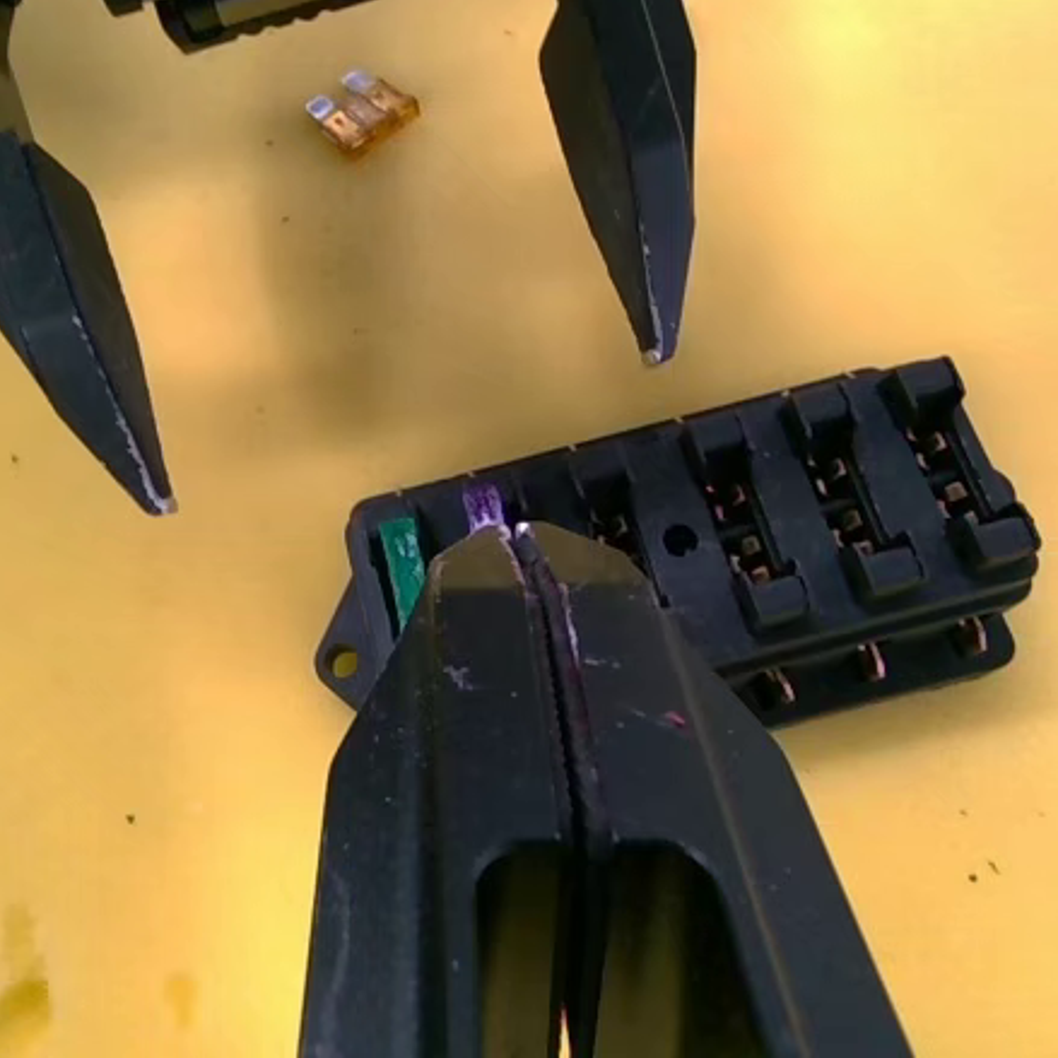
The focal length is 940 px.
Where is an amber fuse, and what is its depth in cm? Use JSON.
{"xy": [365, 119], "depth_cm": 18.3}
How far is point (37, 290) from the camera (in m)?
0.120
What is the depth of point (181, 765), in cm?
15.0
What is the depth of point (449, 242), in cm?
17.9
